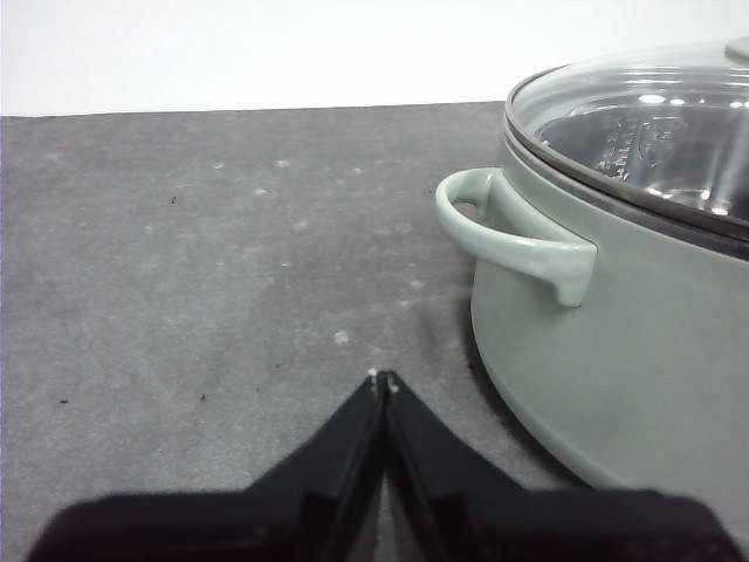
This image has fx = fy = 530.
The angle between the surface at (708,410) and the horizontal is 85°.
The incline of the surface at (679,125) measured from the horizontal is 86°.
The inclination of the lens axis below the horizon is 34°.
